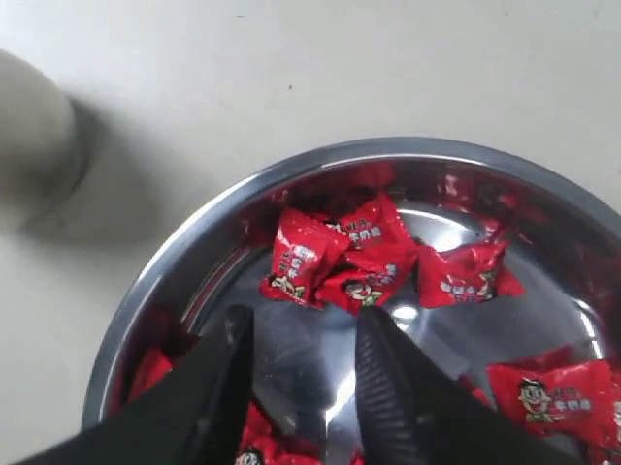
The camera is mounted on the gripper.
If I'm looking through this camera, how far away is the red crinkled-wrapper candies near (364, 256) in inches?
7.4 inches

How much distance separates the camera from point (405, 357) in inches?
3.6 inches

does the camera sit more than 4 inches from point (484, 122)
yes

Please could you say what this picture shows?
It shows dark gripper fingers over a round metal dish holding small items in red wrappers, set on a light-coloured surface.

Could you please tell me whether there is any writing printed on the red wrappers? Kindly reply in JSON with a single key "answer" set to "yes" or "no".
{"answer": "yes"}

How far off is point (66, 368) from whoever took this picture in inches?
8.5 inches

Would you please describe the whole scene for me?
A round, shiny metal dish sits on a pale surface, with several small red-wrapped pieces scattered inside it. Two dark, blurry gripper fingers reach in from the bottom of the view. At the upper left, part of a whitish, rounded object is visible, out of focus.

